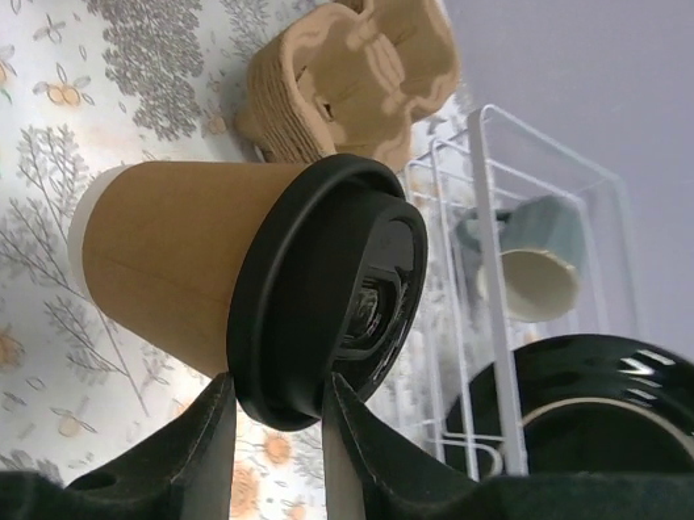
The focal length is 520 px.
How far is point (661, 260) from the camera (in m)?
0.525
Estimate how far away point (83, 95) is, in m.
0.272
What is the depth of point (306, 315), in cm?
13.2
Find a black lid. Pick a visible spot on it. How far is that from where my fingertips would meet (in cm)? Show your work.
Where the fingertips would meet: pixel (279, 384), depth ≈ 14.9 cm
Black lid: pixel (326, 296), depth ≈ 13.0 cm
Forward = object depth - fingertip depth = 13.0 - 14.9 = -1.9 cm
Right of the fingertips ≈ 1.2 cm
Down from the fingertips ≈ -2.5 cm
Distance = sqrt(forward^2 + right^2 + down^2) = sqrt((-1.9)^2 + 1.2^2 + (-2.5)^2) = 3.4 cm
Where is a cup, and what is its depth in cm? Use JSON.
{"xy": [542, 234], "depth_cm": 43.6}
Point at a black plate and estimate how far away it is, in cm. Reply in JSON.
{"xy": [639, 381], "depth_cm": 35.1}
